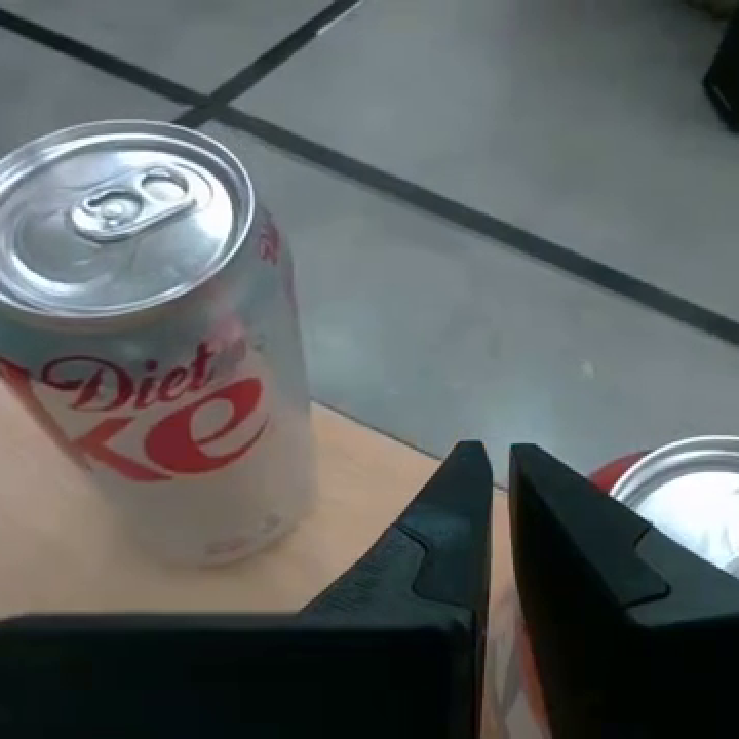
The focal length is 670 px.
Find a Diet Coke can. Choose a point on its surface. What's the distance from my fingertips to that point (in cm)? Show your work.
Where the fingertips would meet: at (518, 481), depth: about 10.9 cm
Diet Coke can: at (122, 253), depth: about 12.3 cm
Forward = object depth - fingertip depth = 12.3 - 10.9 = 1.4 cm
Right of the fingertips: about -7.2 cm
Down from the fingertips: about -4.0 cm
Total distance = sqrt(forward^2 + right^2 + down^2) = sqrt(1.4^2 + (-7.2)^2 + (-4.0)^2) = 8.4 cm
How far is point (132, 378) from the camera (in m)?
0.124
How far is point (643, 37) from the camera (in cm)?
227.6
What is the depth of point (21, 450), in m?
0.227
